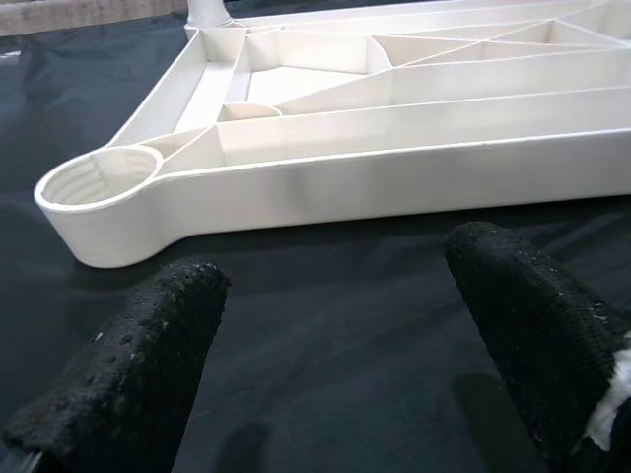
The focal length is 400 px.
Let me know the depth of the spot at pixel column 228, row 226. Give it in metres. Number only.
0.186
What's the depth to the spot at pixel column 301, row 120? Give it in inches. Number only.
8.1
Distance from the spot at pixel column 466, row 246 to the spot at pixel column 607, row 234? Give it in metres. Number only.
0.120
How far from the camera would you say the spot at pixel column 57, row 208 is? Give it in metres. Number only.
0.160
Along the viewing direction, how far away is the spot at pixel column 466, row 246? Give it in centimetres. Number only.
9.3
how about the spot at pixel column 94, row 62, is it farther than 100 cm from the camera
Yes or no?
No.
